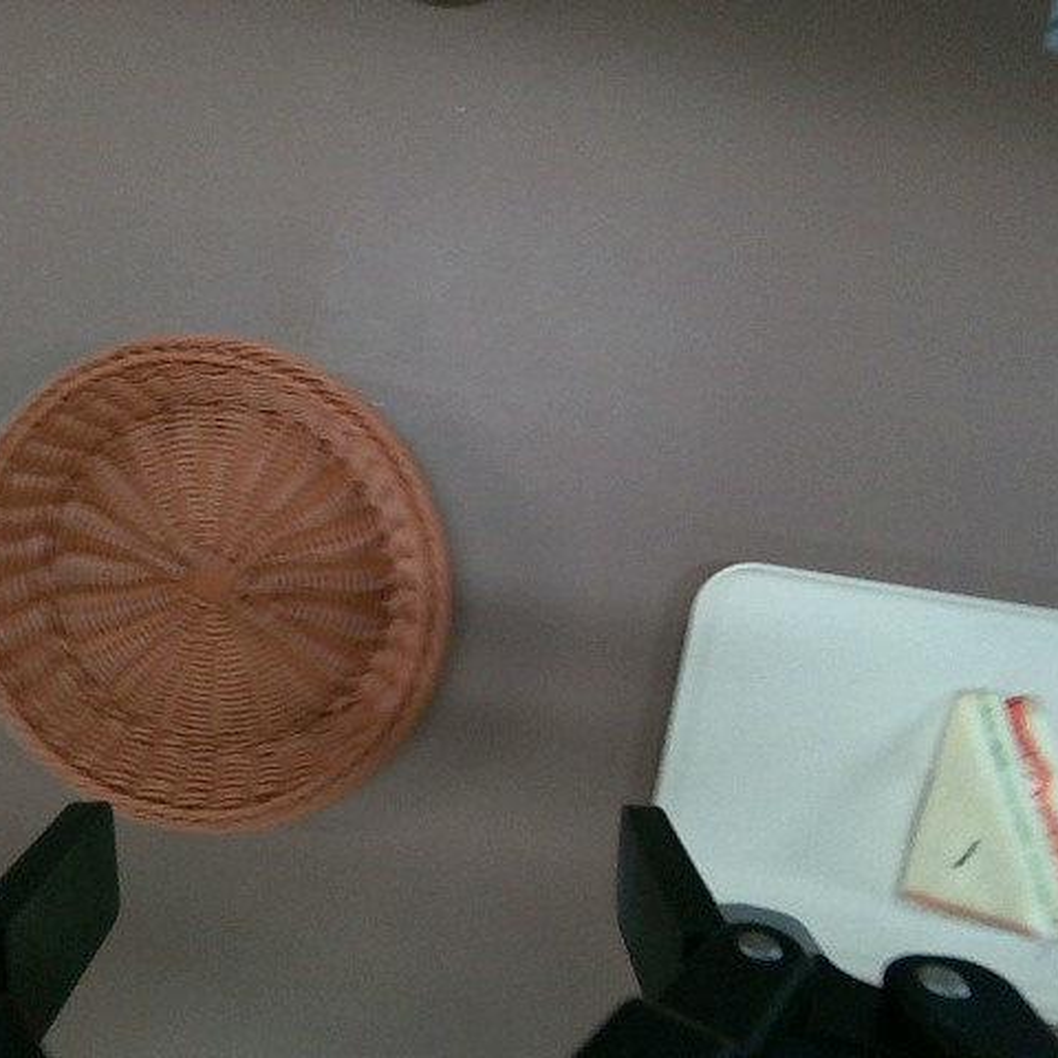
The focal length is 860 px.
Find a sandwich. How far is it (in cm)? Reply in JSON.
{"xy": [992, 818], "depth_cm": 48.8}
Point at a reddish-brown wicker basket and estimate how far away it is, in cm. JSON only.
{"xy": [201, 580], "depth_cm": 53.4}
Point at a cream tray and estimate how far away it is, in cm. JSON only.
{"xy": [785, 706], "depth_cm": 53.9}
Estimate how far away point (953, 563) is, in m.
0.525
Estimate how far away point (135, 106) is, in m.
0.517
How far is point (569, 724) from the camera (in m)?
0.549
